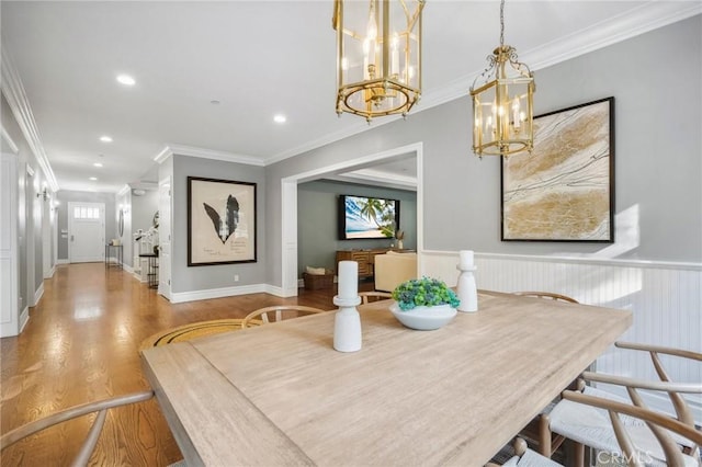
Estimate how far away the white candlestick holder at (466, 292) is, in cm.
170.7
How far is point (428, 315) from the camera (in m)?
1.361
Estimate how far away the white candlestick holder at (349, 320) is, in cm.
114.6
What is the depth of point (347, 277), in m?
1.113
